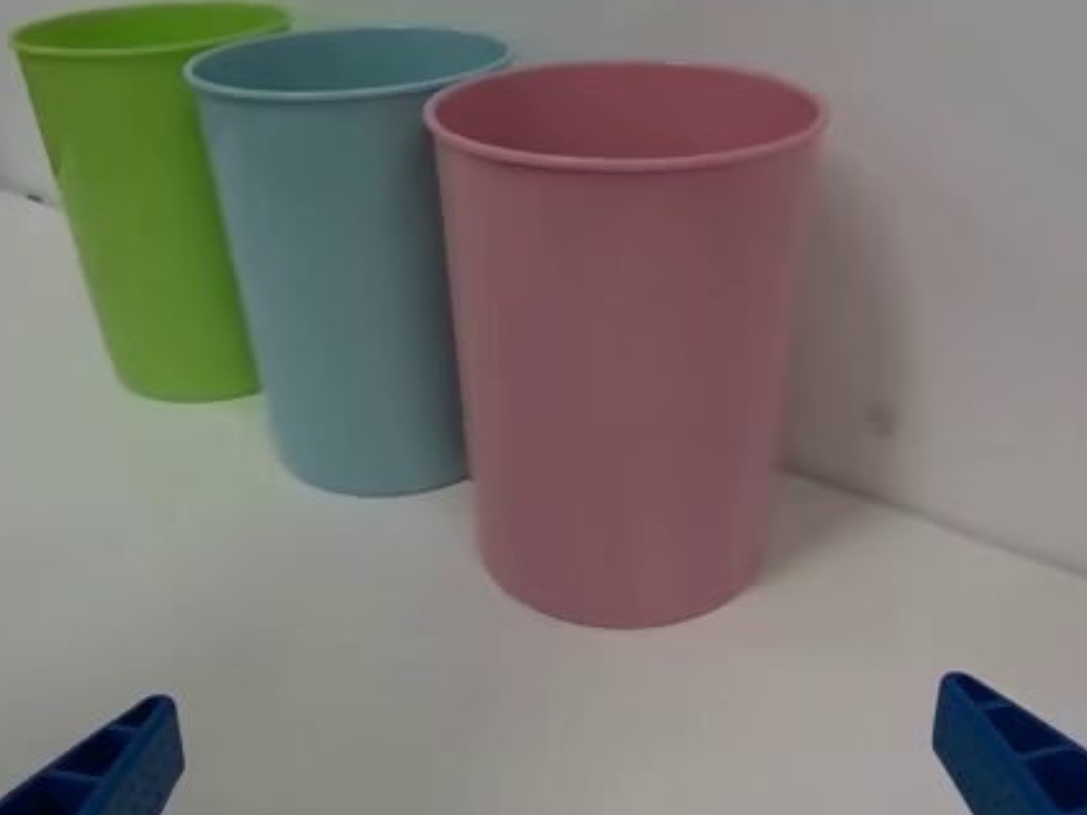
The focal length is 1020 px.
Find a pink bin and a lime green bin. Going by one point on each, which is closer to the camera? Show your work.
Pink bin: at (625, 294), depth ≈ 37.6 cm
Lime green bin: at (119, 127), depth ≈ 55.6 cm
Depths: 37.6 < 55.6
Closer to the camera: pink bin
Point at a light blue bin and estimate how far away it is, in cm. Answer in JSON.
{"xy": [330, 183], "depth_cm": 46.3}
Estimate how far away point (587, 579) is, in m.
0.46
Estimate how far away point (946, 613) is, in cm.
47.2
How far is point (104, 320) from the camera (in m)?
0.65
